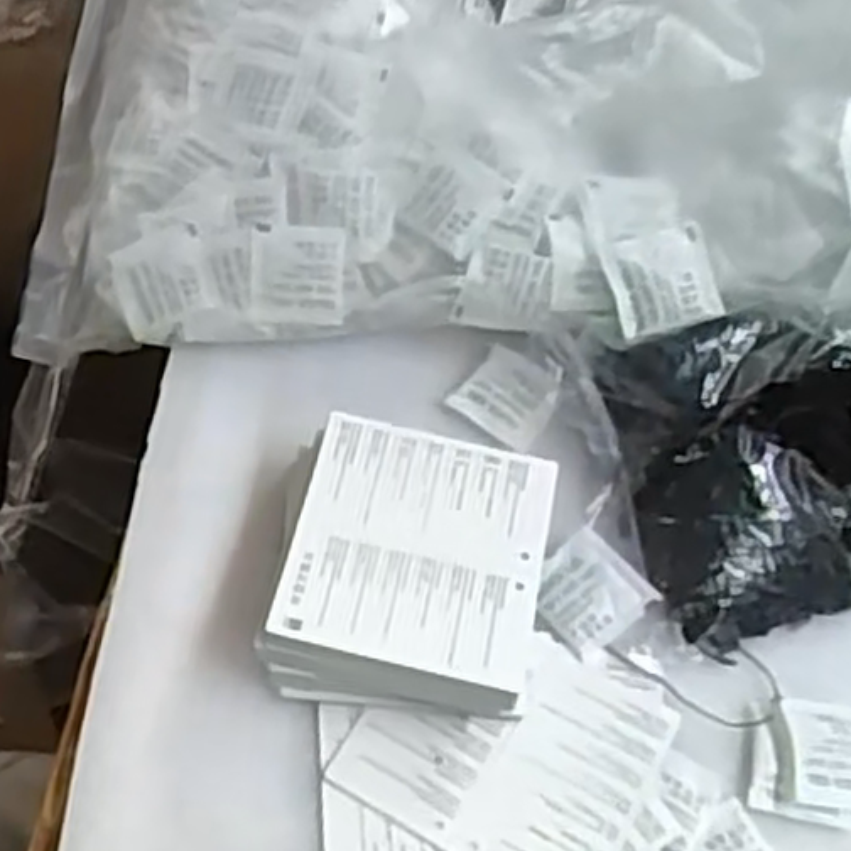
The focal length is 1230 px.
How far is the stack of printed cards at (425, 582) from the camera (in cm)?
45.8
